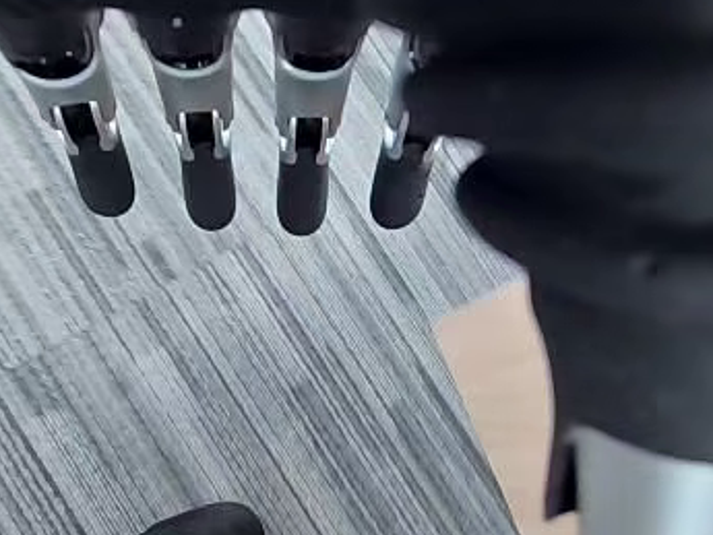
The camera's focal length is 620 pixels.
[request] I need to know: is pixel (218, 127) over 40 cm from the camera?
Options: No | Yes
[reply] No
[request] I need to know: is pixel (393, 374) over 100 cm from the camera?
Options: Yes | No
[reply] No
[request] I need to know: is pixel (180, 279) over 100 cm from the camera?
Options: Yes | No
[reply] No
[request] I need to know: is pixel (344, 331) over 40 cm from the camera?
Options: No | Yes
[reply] Yes
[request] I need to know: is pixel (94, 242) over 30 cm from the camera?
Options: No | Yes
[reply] Yes
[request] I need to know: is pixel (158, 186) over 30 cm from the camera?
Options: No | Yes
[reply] Yes
